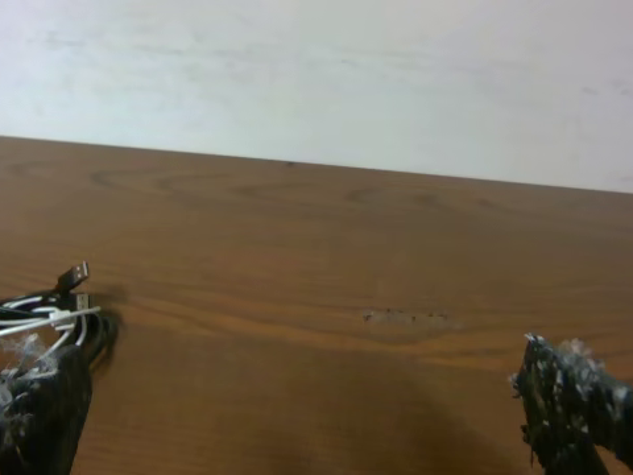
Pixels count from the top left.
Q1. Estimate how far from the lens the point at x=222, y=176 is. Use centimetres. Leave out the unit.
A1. 56.2

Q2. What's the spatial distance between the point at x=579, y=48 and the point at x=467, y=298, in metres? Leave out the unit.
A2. 0.360

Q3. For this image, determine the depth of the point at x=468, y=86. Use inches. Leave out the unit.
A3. 21.6

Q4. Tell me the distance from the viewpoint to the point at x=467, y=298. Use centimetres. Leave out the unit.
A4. 38.6

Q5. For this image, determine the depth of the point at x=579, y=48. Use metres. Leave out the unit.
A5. 0.522

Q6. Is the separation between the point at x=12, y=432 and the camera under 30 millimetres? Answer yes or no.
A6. No

